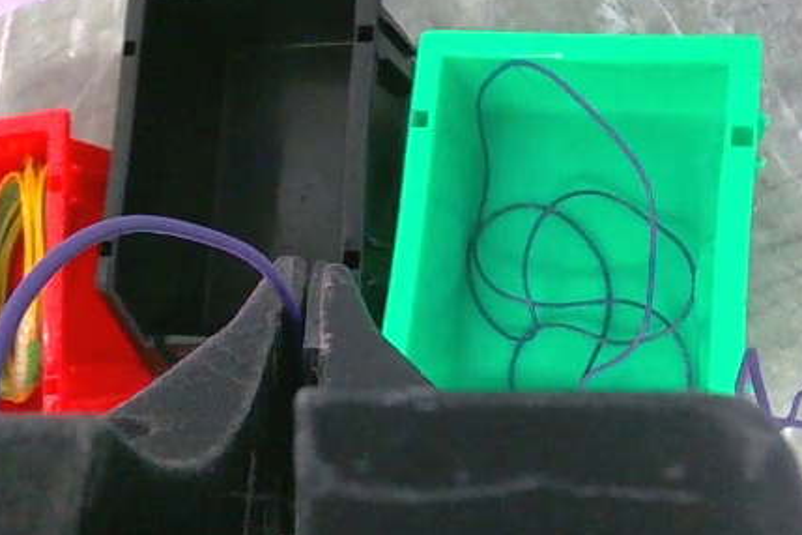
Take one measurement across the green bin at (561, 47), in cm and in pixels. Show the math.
Actual size ≈ 11.9 cm
Opposite edges: (399, 208), (752, 214)
Size in the image = √((752 - 399)² + (214 - 208)²) = 353 px
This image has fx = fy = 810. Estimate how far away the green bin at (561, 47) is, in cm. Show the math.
Depth = focal length · actual size / size in the image = 810 · 11.9 / 353 = 27.3 cm
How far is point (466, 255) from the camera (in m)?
0.359
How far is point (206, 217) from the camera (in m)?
0.412
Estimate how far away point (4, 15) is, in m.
0.494
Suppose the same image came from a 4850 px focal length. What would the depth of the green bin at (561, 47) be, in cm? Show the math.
Depth = focal length · actual size / size in the image = 4850 · 11.9 / 353 = 163.5 cm
